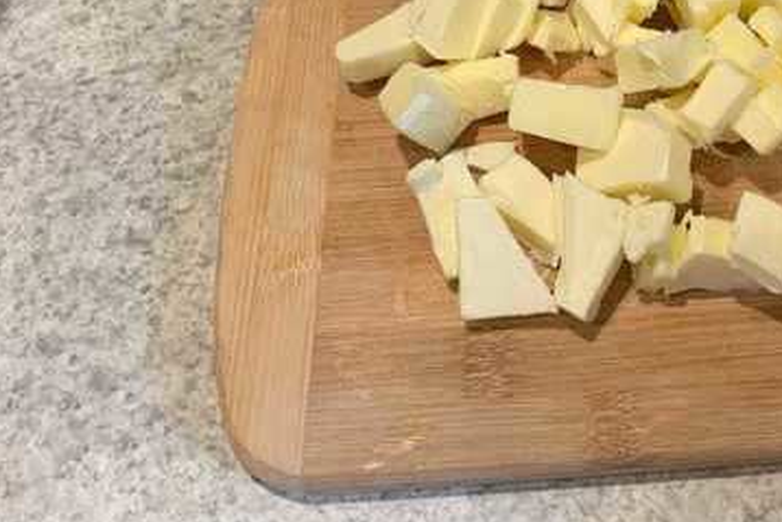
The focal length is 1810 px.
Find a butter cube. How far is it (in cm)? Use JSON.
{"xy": [588, 247], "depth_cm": 51.1}
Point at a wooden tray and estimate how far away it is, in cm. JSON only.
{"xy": [713, 378], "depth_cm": 50.5}
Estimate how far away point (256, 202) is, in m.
0.541
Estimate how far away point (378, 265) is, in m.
0.530
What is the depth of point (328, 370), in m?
0.508
